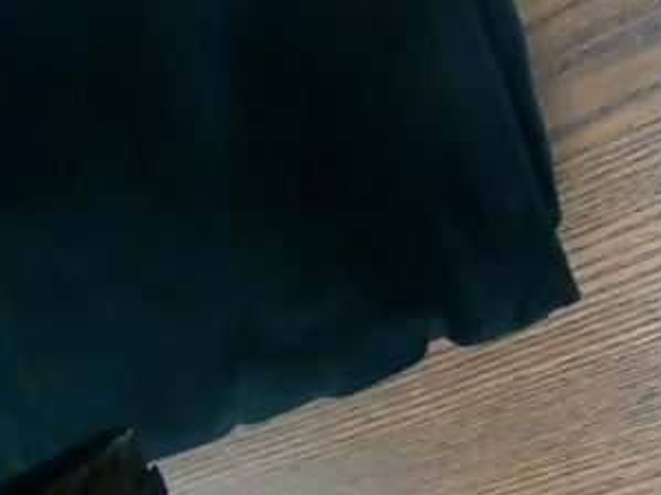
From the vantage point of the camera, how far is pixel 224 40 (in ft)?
0.445

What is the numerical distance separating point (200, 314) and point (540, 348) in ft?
0.228

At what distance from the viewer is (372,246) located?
0.139 metres

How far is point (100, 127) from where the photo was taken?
0.147 meters

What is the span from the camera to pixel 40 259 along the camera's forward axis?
0.521ft

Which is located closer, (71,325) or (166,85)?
(166,85)

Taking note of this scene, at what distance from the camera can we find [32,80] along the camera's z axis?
148 mm

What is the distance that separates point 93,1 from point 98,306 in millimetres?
59

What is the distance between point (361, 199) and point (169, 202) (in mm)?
38

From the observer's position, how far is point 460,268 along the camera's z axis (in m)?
0.136

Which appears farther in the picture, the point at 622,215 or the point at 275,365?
the point at 275,365

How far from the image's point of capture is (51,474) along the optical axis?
8.8 cm

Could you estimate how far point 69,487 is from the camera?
8.8cm

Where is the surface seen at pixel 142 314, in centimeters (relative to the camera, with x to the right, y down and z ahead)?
(-3.7, 1.4, 15.7)

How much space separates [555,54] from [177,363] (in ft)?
0.325

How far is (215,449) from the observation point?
0.548 feet

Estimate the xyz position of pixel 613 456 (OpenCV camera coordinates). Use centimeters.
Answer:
(6.0, 4.4, 14.2)

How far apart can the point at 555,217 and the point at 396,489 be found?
0.237 feet

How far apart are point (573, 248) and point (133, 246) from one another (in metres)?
0.086

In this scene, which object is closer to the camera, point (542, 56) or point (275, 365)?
point (542, 56)

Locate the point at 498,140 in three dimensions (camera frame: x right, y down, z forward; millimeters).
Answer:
(30, -19, 127)
